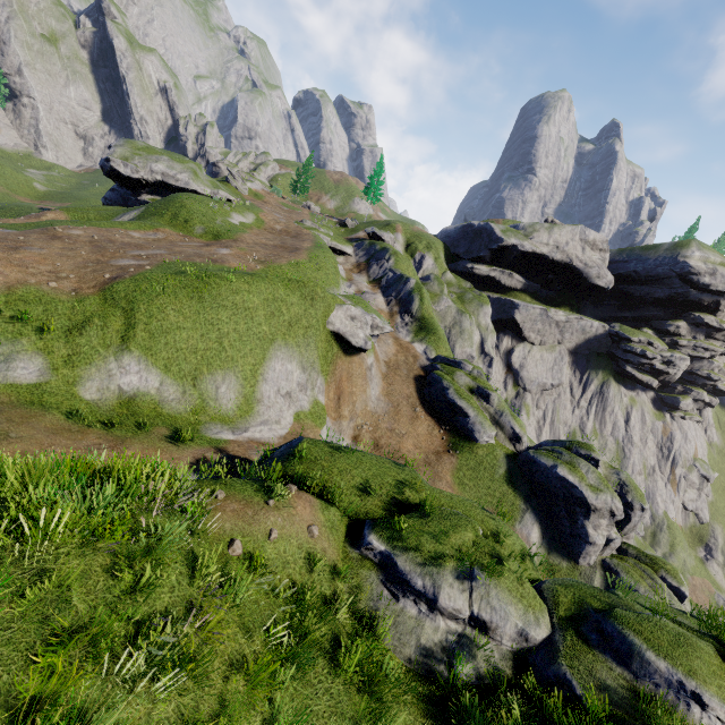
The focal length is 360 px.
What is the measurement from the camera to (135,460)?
797 centimetres

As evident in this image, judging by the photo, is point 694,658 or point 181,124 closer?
point 694,658

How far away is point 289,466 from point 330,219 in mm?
54873

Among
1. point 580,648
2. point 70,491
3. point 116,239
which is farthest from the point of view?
point 116,239

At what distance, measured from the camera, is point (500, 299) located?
5522 centimetres

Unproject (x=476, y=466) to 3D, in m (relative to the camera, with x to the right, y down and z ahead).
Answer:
(7.19, 6.55, 22.89)

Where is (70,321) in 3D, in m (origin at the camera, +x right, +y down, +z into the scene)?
(-12.49, -1.77, 15.52)

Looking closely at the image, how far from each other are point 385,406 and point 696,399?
62.4 metres

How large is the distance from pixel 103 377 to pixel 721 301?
75.7 m

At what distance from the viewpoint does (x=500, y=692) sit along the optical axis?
8406mm

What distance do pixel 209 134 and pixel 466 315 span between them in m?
72.7

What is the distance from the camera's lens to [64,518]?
538 centimetres

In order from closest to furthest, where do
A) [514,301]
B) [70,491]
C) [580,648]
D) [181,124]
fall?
[70,491] < [580,648] < [514,301] < [181,124]

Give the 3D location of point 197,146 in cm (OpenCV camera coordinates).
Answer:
(-3615, -4733, 7950)

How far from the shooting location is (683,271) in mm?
52656

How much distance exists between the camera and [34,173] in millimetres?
65125

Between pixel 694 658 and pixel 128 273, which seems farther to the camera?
pixel 128 273

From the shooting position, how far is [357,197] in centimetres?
7656

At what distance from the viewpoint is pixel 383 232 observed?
49812 mm

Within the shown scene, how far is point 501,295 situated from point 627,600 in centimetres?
5156

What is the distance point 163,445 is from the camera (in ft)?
45.4

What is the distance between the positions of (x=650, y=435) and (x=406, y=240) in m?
48.4

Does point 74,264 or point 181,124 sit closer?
point 74,264
